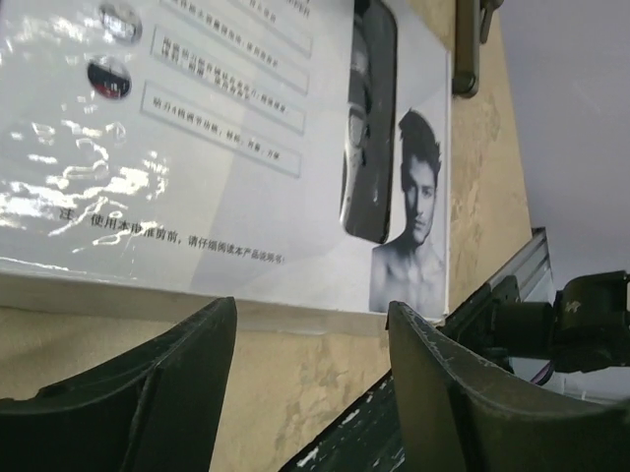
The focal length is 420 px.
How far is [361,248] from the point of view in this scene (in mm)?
220

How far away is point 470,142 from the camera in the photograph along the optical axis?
0.50 metres

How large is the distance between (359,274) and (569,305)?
0.973ft

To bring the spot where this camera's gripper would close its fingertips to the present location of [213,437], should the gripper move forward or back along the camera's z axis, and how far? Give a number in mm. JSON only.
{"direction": "back", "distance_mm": 30}

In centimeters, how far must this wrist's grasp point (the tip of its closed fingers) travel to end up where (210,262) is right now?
4.0

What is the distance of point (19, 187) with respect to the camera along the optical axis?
11.3 centimetres

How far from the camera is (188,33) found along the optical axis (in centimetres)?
15.4

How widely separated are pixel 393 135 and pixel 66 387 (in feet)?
0.71

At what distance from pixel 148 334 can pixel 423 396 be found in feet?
0.48

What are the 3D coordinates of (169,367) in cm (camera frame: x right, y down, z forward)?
(-3.0, 2.7, 8.7)

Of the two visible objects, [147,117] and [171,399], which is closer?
[171,399]

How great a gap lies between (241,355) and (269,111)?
132 millimetres

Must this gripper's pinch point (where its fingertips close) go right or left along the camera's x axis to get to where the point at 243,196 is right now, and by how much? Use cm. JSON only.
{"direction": "left", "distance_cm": 2.6}

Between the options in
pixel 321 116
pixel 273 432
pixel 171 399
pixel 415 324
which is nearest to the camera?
pixel 171 399

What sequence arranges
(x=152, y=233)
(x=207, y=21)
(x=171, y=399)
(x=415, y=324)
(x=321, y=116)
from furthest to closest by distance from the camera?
(x=321, y=116)
(x=207, y=21)
(x=152, y=233)
(x=415, y=324)
(x=171, y=399)

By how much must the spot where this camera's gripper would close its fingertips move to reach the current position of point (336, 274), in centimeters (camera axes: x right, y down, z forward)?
(1.2, -0.7, 5.5)

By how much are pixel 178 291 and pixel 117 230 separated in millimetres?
28

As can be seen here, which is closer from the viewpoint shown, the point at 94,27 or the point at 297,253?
the point at 94,27

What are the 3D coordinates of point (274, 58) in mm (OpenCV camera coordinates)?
(-18, -77, 185)

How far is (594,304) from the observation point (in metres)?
0.38

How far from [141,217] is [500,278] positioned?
0.50 meters

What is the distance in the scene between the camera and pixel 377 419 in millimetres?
314

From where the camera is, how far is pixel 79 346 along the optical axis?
0.18 m

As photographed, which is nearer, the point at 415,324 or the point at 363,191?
the point at 415,324

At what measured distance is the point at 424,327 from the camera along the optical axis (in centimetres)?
11.1

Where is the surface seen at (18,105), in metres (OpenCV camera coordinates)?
(-0.078, -0.034, 0.114)

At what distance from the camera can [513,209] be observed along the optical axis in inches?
23.66
